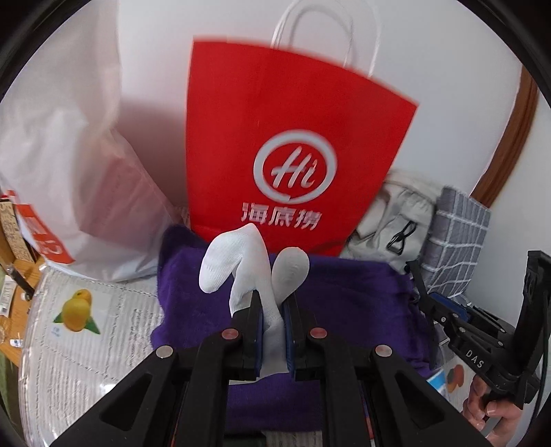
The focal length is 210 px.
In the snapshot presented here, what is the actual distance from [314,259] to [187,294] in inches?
6.95

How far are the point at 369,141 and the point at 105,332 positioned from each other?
374 millimetres

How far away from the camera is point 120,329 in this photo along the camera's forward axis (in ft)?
0.628

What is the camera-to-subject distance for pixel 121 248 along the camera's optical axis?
18.5 cm

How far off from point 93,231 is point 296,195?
21.1 cm

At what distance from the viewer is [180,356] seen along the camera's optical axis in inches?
2.58

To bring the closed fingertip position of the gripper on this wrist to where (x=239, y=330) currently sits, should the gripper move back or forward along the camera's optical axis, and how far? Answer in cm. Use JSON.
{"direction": "back", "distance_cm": 5.4}

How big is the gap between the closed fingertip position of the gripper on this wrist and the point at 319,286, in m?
0.187

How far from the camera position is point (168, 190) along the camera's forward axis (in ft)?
0.965

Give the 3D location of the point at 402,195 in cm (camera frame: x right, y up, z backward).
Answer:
(19.3, 6.5, -26.7)

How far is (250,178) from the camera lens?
0.694ft

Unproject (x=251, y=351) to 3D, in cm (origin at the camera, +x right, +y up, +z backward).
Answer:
(-0.7, -4.0, -6.8)

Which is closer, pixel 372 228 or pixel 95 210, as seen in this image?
pixel 95 210

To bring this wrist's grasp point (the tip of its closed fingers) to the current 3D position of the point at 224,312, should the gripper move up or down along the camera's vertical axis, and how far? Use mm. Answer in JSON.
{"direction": "down", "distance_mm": 54}

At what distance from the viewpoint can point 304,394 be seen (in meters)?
0.191

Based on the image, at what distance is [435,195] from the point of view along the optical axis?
26.0 cm

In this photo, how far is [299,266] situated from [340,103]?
15.2cm

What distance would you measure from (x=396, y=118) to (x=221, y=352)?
24.1cm

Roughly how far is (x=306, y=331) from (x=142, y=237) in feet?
0.695

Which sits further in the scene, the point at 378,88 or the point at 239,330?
the point at 378,88

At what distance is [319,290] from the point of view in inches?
11.68

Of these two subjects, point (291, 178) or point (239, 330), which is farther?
point (291, 178)

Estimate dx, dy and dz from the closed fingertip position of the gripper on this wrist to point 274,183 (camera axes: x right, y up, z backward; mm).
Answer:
(3, 93, -86)

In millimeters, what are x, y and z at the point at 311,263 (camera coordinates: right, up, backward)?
(55, -35, -293)

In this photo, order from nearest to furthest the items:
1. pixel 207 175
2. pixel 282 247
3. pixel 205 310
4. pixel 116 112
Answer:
pixel 116 112 < pixel 207 175 < pixel 205 310 < pixel 282 247

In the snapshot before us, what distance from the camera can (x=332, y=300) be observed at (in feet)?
0.954

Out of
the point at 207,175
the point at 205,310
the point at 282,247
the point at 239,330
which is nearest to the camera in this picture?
the point at 239,330
